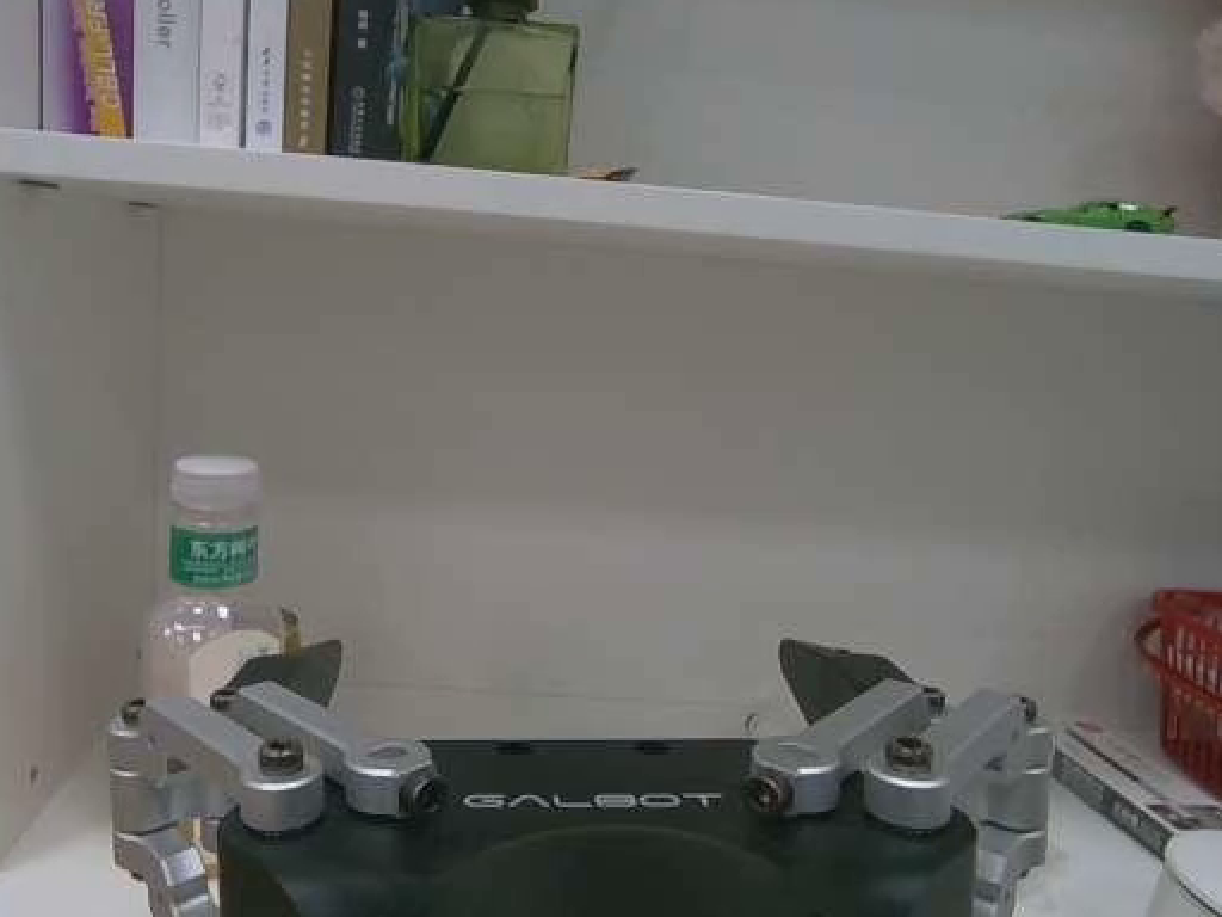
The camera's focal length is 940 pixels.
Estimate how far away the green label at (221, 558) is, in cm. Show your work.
Real size ≈ 3.9 cm
Edge pixels: (170, 558), (256, 558)
Size in the image = 256 − 170 = 86 px
Depth = focal length × real size / size in the image = 940 × 3.9 / 86 = 42.6 cm
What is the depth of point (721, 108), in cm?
62.8
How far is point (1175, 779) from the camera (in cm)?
59.9
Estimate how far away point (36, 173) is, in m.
0.393
